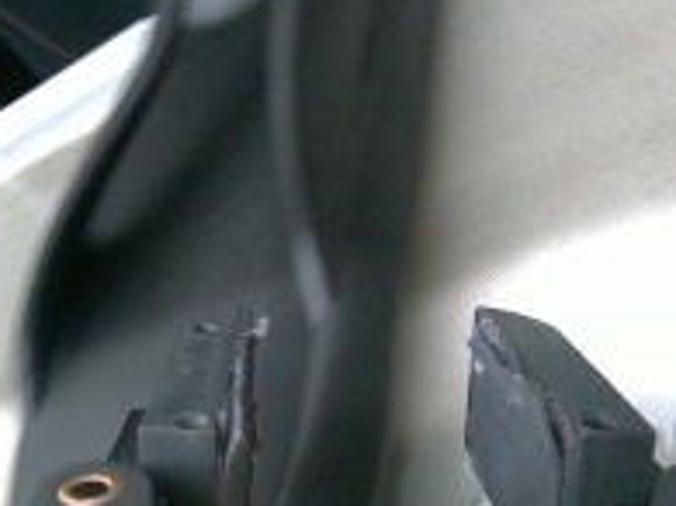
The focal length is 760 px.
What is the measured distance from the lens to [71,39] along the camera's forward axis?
1519 millimetres

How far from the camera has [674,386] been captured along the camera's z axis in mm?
121

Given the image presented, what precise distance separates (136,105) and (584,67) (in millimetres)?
113

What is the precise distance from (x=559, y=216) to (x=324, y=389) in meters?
0.071

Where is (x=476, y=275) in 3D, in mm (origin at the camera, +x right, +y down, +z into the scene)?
(28, 5, 157)

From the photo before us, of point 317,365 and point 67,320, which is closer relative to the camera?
point 317,365

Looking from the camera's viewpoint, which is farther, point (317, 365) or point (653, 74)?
point (653, 74)

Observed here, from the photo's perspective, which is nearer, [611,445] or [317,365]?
[611,445]

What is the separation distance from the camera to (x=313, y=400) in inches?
4.34

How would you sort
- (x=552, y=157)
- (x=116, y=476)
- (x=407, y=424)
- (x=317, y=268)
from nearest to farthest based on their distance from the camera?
(x=116, y=476) → (x=317, y=268) → (x=407, y=424) → (x=552, y=157)

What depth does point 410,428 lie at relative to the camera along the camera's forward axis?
14.2 cm

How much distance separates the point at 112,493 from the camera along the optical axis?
6.5 cm

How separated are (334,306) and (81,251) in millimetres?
102

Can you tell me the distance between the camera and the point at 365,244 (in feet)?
0.380

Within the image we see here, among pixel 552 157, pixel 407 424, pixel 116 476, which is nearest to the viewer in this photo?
pixel 116 476

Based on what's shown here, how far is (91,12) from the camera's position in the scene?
1.534 metres

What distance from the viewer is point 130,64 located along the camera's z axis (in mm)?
328

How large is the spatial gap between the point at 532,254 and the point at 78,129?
0.771 ft

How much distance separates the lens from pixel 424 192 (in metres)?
0.180

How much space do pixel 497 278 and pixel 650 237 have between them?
2.9cm

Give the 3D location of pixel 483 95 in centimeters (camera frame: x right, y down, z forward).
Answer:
(3.5, -3.8, 18.9)

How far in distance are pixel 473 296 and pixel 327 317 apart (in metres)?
0.055

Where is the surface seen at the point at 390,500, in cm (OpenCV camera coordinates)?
(0.9, 4.5, 13.4)
